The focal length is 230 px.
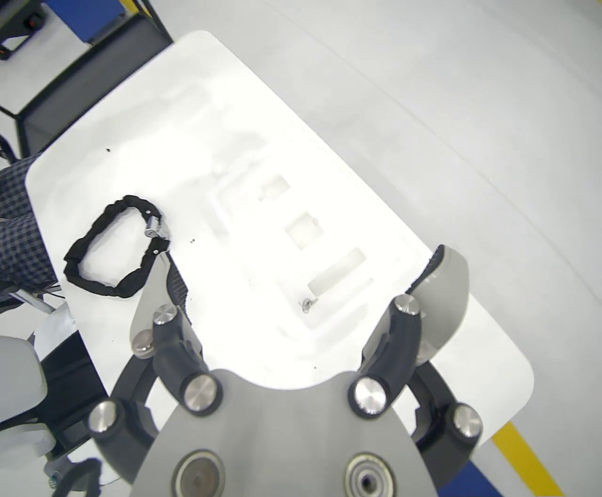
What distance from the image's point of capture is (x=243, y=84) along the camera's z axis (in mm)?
459

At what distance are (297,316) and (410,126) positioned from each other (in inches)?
43.66

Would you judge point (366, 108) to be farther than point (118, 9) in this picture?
No

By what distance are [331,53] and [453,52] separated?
0.656 m

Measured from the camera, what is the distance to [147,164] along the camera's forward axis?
0.465 m

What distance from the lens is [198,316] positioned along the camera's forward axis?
389 mm

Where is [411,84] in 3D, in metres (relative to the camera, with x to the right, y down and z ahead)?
(0.608, -0.781, 1.098)

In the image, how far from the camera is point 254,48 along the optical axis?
1.300 meters

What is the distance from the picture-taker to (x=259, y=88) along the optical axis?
44.9cm

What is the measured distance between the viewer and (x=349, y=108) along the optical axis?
3.679ft

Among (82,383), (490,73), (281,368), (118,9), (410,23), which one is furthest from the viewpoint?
(118,9)

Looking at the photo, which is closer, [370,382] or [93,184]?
[370,382]

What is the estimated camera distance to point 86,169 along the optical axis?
1.605 ft

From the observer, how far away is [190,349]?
74 mm

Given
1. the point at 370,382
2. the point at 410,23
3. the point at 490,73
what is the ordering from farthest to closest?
the point at 410,23 → the point at 490,73 → the point at 370,382

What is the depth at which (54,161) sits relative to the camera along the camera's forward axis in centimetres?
51.0

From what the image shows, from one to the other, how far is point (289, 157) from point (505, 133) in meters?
1.219

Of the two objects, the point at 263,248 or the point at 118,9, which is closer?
the point at 263,248

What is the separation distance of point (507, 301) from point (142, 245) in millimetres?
1243

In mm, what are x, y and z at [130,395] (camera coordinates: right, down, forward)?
(-55, 54, 72)

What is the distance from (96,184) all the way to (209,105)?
0.302 metres

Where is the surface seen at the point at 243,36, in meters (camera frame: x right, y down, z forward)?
(-0.303, -1.241, 1.333)

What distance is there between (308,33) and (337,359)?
1.670 m
